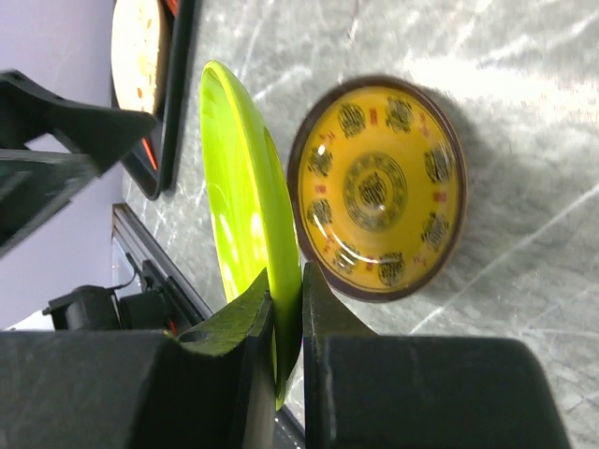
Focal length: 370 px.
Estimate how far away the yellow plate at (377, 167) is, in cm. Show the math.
True span ≈ 14.6 cm
Edge pixels: (357, 78), (400, 297)
Span in the image = √((400 − 357)² + (297 − 78)²) = 223 px
Distance from the camera = focal length × true span / span in the image = 370 × 14.6 / 223 = 24.2 cm
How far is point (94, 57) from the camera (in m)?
0.613
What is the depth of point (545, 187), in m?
0.183
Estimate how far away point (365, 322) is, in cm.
28.0
